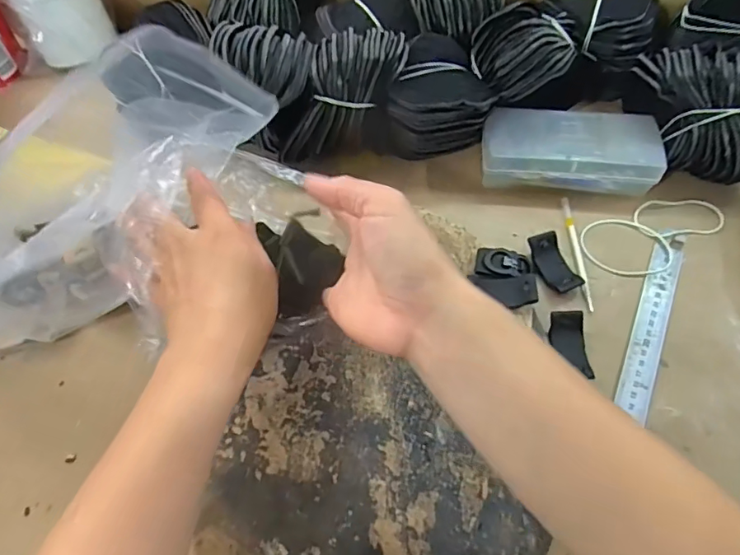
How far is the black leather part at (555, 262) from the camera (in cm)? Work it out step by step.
Edges: (536, 235), (569, 291)
Real size across the view ~ 5.9 cm
Size in the image = sqrt((569 - 536)**2 + (291 - 235)**2) = 65 px
Focal length ~ 500 px
Depth = focal length * real size / size in the image = 500 * 5.9 / 65 = 45.4 cm
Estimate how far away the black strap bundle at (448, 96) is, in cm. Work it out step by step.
Edges: (429, 33), (429, 157)
Real size across the view ~ 12.4 cm
Size in the image = 157 - 33 = 124 px
Depth = focal length * real size / size in the image = 500 * 12.4 / 124 = 50.0 cm
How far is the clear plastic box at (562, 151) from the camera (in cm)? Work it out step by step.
Edges: (481, 145), (666, 157)
Real size across the view ~ 18.2 cm
Size in the image = sqrt((666 - 481)**2 + (157 - 145)**2) = 185 px
Depth = focal length * real size / size in the image = 500 * 18.2 / 185 = 49.2 cm
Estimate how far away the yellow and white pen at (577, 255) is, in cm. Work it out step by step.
Edges: (562, 197), (592, 312)
Real size across the view ~ 11.0 cm
Size in the image = sqrt((592 - 562)**2 + (312 - 197)**2) = 119 px
Depth = focal length * real size / size in the image = 500 * 11.0 / 119 = 46.2 cm
